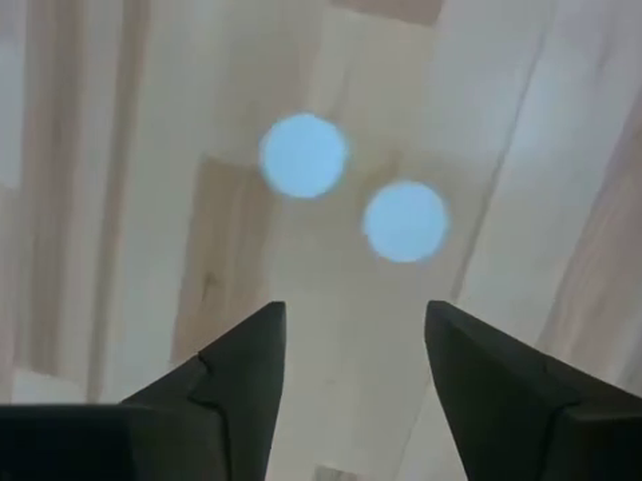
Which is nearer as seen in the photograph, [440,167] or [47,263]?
[440,167]

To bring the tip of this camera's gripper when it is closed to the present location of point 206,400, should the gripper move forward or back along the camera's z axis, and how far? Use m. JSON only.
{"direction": "back", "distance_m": 0.050}

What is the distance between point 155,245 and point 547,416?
0.624ft

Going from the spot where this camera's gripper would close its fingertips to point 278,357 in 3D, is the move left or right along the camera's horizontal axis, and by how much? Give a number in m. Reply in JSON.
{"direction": "left", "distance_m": 0.018}

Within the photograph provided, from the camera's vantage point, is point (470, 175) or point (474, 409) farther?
point (470, 175)

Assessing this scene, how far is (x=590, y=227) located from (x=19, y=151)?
26.8 cm

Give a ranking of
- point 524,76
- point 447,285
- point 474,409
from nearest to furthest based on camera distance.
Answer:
point 474,409, point 524,76, point 447,285

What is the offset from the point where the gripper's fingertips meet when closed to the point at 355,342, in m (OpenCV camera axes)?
(0.008, 0.031, 0.107)

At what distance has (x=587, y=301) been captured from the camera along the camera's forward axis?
204 mm

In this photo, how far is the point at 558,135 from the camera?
18.8cm

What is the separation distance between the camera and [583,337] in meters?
0.208

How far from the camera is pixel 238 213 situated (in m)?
0.206

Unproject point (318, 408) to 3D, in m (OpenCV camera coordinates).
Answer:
(-0.001, 0.087, 0.226)

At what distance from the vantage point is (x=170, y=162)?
0.665 feet

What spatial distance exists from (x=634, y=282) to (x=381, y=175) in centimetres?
12.6

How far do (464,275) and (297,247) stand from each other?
0.260ft

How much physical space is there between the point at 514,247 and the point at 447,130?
6.2 cm

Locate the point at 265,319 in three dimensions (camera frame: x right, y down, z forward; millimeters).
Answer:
(-12, 17, 92)

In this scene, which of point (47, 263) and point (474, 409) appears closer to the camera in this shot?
point (474, 409)

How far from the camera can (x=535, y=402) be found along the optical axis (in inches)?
2.46

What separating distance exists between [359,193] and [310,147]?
65 millimetres

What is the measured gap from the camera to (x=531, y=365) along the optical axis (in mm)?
71

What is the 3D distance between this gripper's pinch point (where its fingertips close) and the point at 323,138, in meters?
0.060

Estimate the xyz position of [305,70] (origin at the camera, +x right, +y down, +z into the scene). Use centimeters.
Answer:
(-0.7, -7.4, 18.9)

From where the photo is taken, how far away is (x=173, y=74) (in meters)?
0.194

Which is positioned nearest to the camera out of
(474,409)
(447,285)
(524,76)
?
(474,409)

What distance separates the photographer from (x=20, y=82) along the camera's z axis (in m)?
0.200
